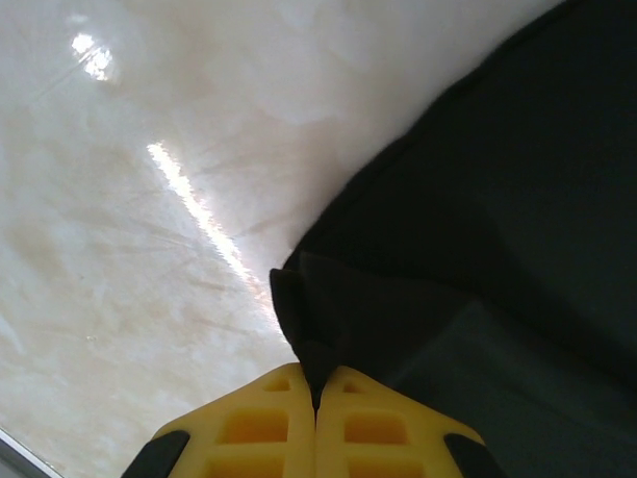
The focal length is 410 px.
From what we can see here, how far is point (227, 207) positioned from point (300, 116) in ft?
0.13

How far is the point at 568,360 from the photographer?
15.2 centimetres

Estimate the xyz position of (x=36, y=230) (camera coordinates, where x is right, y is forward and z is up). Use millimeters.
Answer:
(-103, 148, 3)

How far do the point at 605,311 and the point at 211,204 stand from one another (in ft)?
0.47

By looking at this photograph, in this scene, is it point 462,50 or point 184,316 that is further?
point 184,316

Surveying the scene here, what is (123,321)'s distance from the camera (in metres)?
0.17

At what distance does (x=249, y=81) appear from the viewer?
0.392 feet

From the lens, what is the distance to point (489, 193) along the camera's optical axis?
0.13m

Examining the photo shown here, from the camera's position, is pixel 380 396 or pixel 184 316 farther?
pixel 184 316

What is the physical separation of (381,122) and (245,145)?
1.68 inches

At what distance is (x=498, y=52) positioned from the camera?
0.11m

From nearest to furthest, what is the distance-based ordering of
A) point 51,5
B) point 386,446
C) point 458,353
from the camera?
1. point 386,446
2. point 51,5
3. point 458,353

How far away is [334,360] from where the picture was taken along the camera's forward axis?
0.292 ft

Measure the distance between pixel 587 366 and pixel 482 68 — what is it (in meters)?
0.12

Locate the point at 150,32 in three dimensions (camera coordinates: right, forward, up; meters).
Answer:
(-0.048, 0.114, 0.058)

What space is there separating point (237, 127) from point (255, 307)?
0.07 m

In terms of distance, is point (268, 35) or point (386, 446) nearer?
point (386, 446)

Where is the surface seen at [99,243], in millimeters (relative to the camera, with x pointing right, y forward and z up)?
(-81, 149, -2)

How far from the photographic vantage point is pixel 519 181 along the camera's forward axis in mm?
125

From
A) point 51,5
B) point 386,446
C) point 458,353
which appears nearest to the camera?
point 386,446

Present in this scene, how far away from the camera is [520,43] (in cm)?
11.1

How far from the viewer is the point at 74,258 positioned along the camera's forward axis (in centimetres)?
15.3

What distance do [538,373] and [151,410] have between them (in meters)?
0.17
